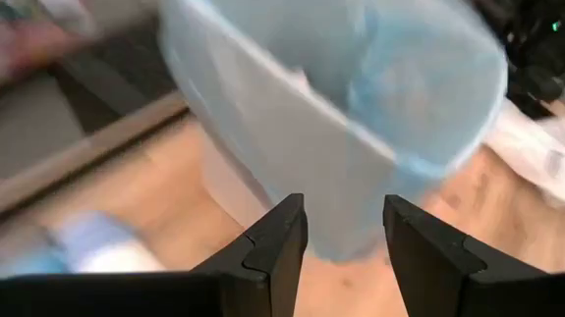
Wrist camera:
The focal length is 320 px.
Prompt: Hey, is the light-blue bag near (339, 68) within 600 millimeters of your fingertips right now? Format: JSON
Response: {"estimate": true}

